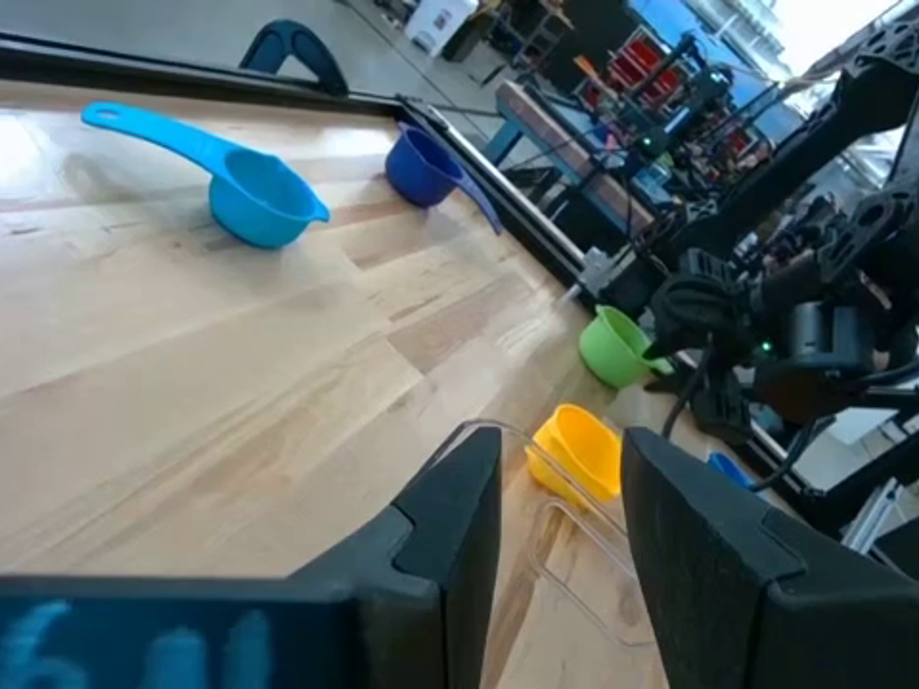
Image-frame vertical shift to point the gripper at the light blue cup at <265, 201>: Up
fingertip-to-light blue cup at <265, 201> lateral offset: 0.16 metres to the left
gripper approach distance the light blue cup at <265, 201>: 0.28 metres
